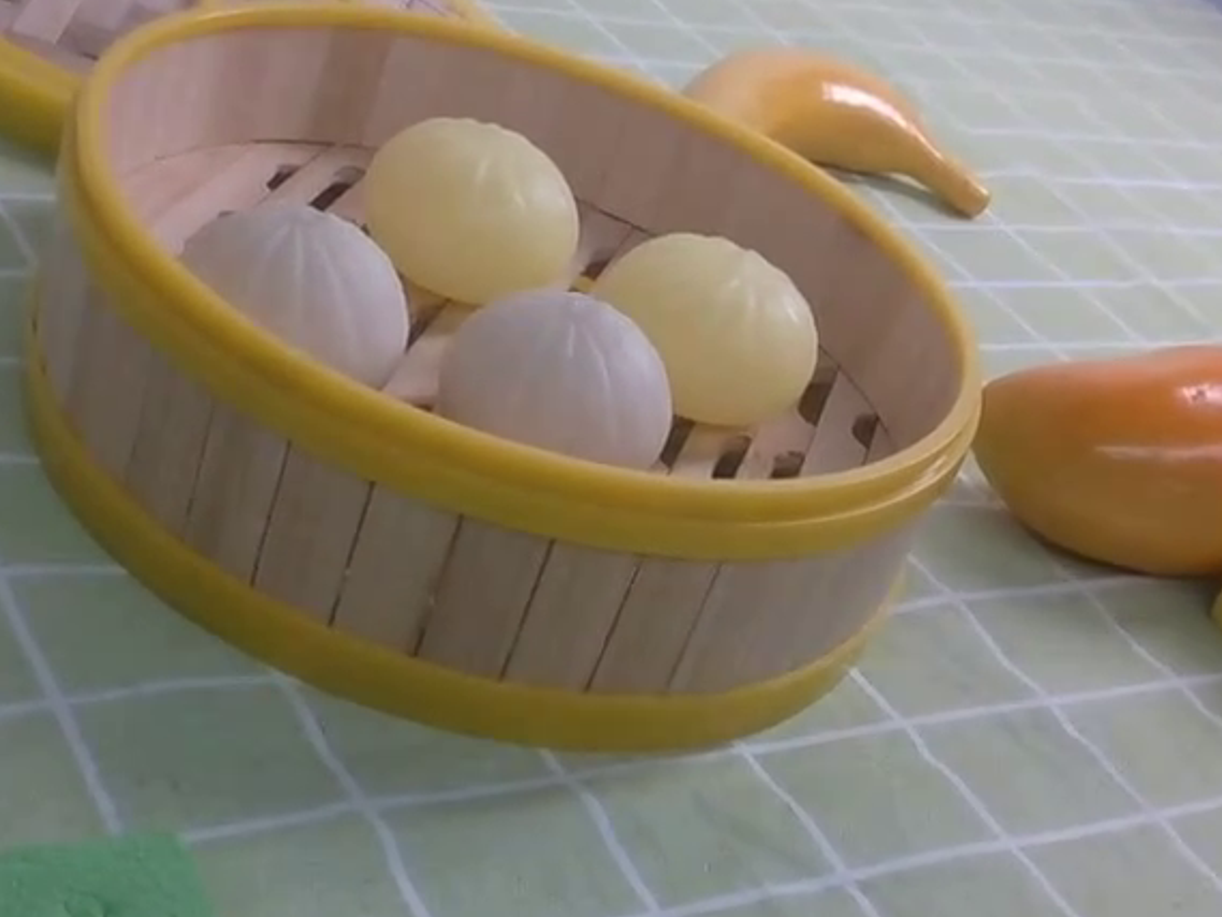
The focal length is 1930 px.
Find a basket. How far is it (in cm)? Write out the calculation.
Pixel: (540, 600)
Opposite edges: (52, 240), (914, 528)
Apparent size = sqrt((914 - 52)^2 + (528 - 240)^2) = 909 px
Real size ≈ 19.1 cm
Depth = focal length * real size / apparent size = 1930 * 19.1 / 909 = 40.6 cm
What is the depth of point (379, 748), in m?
0.386
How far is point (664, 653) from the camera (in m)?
0.392
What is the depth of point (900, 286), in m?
0.488
